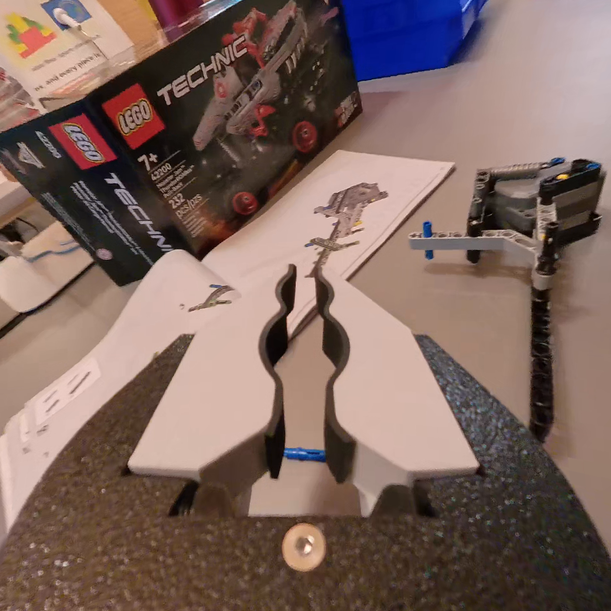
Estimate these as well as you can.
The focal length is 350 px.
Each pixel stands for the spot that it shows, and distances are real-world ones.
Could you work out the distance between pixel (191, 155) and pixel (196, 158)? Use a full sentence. The vector from pixel (191, 155) to pixel (196, 158) has a length of 5 millimeters.
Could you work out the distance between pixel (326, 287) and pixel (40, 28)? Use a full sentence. The vector from pixel (326, 287) to pixel (40, 28) has a length of 370 millimeters.
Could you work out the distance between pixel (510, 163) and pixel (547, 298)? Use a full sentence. The vector from pixel (510, 163) to pixel (547, 298) has a length of 153 millimeters.
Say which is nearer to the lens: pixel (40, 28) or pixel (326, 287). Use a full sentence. Between pixel (326, 287) and pixel (40, 28), the nearer to the camera turns out to be pixel (326, 287).
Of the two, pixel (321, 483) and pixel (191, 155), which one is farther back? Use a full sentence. For pixel (321, 483) versus pixel (191, 155), the deeper object is pixel (191, 155).
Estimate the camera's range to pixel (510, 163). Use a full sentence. The camera's distance to pixel (510, 163) comes out to 266 millimeters.
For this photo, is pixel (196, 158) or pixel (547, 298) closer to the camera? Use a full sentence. Of pixel (196, 158) and pixel (547, 298), the lower depth value goes to pixel (547, 298).
